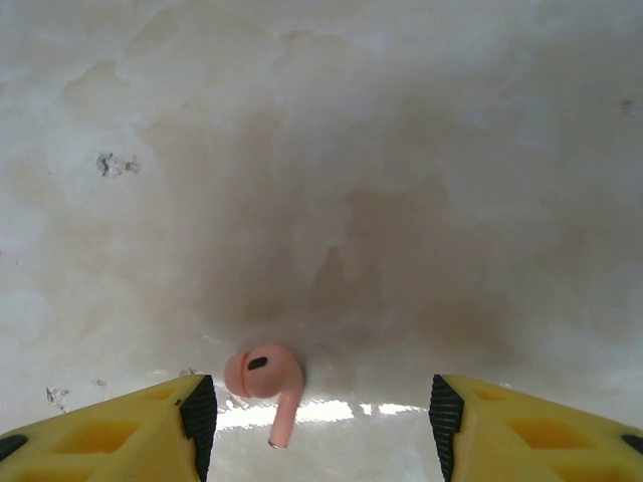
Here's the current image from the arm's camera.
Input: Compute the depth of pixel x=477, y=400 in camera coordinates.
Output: I'd say 0.076 m.
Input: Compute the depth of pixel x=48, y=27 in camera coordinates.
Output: I'd say 0.119 m.
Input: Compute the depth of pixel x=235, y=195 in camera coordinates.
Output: I'd say 0.119 m.
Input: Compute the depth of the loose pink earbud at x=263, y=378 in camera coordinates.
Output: I'd say 0.110 m.
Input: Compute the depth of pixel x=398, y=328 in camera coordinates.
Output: I'd say 0.119 m.
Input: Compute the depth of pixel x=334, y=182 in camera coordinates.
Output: I'd say 0.117 m.
